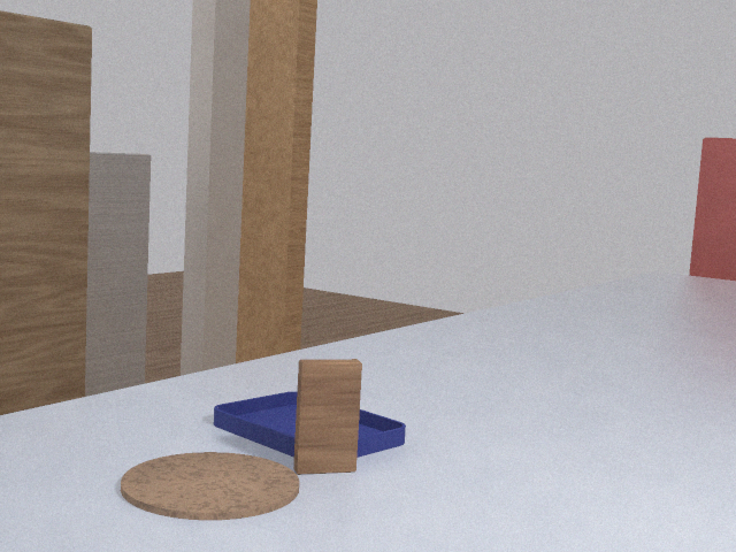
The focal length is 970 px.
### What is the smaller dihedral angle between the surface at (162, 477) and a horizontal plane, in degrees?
0

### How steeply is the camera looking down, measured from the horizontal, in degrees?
7

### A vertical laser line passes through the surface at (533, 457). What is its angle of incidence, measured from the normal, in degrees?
0

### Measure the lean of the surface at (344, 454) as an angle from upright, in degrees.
0

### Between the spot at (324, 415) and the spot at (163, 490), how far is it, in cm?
10.2

